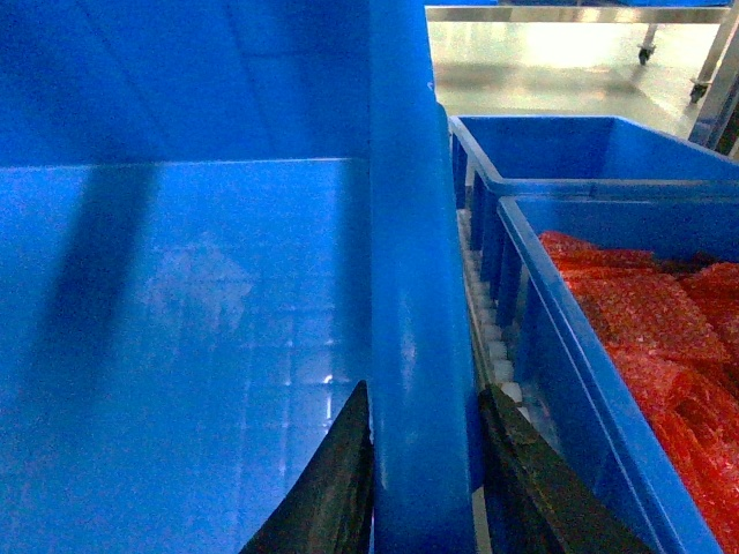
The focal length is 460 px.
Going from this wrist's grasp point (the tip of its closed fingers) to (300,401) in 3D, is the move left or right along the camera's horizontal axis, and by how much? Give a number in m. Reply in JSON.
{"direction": "left", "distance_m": 0.048}

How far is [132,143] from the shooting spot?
0.287 metres

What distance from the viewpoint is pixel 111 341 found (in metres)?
0.261

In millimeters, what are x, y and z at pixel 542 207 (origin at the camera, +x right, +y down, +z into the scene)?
(180, -86, 506)

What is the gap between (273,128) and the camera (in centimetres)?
27.3

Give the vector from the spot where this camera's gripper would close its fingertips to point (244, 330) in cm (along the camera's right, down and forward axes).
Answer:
(-8.1, 0.1, 15.2)

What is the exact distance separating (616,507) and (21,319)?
0.338m

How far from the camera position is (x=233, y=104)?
0.261m

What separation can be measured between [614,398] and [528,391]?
19.0 centimetres

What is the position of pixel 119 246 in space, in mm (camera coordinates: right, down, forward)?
(-158, -24, 284)

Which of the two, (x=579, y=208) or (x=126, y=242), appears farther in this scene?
(x=579, y=208)

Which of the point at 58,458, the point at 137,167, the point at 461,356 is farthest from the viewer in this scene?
the point at 137,167

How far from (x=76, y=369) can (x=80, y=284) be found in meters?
0.050

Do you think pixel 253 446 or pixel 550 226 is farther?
pixel 550 226

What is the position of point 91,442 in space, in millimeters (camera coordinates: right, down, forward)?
(-143, 78, 231)

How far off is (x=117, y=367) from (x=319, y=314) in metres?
0.114

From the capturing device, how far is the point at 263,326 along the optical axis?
0.254 meters

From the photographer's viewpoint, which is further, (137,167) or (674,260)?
(674,260)

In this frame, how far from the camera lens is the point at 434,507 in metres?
0.076

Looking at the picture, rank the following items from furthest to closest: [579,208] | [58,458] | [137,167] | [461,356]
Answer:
1. [579,208]
2. [137,167]
3. [58,458]
4. [461,356]

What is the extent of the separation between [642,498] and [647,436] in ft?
0.105

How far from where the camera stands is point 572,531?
0.206 feet

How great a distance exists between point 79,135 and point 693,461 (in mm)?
451

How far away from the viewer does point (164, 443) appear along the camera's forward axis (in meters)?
0.231

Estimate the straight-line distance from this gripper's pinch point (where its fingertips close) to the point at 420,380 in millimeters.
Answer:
19

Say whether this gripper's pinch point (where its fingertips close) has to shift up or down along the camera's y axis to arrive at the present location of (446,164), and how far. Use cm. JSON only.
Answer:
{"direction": "up", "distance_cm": 5.2}

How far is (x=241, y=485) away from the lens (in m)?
0.219
